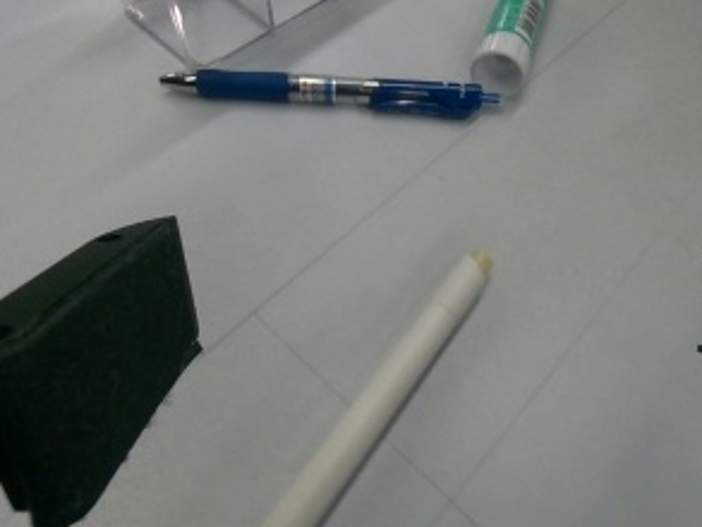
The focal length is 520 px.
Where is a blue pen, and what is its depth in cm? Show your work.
Position in the image: (446, 99)
Edge pixels: (164, 75), (481, 103)
Size in the image = √((481 − 164)² + (103 − 75)²) = 318 px
Real size ≈ 13.7 cm
Depth = focal length × real size / size in the image = 520 × 13.7 / 318 = 22.4 cm
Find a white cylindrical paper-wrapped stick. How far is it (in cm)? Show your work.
Position in the image: (415, 350)
Edge pixels: (349, 407), (384, 433)
Size in the image = √((384 − 349)² + (433 − 407)²) = 44 px
Real size ≈ 1.4 cm
Depth = focal length × real size / size in the image = 520 × 1.4 / 44 = 16.5 cm
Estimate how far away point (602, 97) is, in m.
0.254
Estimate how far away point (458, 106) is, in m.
0.231
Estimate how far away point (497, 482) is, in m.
0.168
